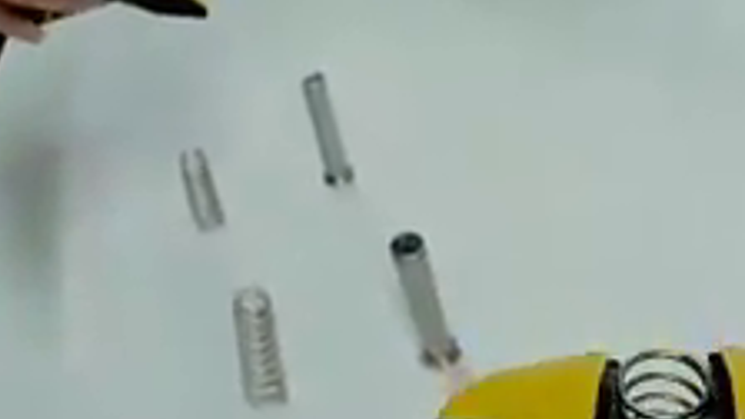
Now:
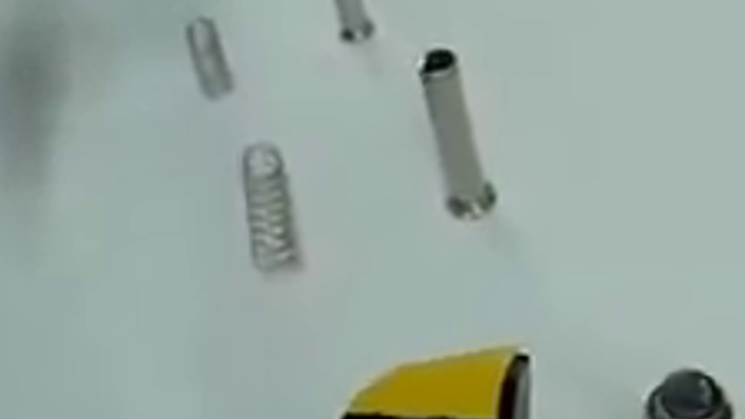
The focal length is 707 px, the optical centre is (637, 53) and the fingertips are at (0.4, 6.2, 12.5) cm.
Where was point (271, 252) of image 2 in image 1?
[260, 385]
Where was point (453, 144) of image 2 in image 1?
[424, 310]
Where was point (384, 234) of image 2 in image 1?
[362, 377]
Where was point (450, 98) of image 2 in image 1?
[420, 276]
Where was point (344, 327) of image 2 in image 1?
out of view
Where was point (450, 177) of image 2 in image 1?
[422, 333]
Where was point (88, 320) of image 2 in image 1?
out of view
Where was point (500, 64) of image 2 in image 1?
[470, 221]
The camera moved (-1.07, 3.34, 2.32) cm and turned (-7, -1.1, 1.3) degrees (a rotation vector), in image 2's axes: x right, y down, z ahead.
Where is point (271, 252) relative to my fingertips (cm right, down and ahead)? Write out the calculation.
Same point in image 1: (260, 385)
Lens distortion: too large to triangulate
Estimated depth ≈ 20.2 cm
Right of the camera ≈ -12.0 cm
Down from the camera ≈ 6.5 cm
Offset = (right, down, depth) - fingertips = (-12.0, 6.5, 20.2) - (0.4, 6.2, 12.5) = (-12.4, 0.3, 7.7) cm
Between the fingers? no
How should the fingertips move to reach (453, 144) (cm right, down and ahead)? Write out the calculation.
Same point in image 1: (424, 310)
Lens distortion: too large to triangulate
Estimated depth ≈ 20.5 cm
Right of the camera ≈ -5.5 cm
Down from the camera ≈ 2.7 cm
Offset = (right, down, depth) - fingertips = (-5.5, 2.7, 20.5) - (0.4, 6.2, 12.5) = (-5.9, -3.5, 8.0) cm
Between the fingers? no
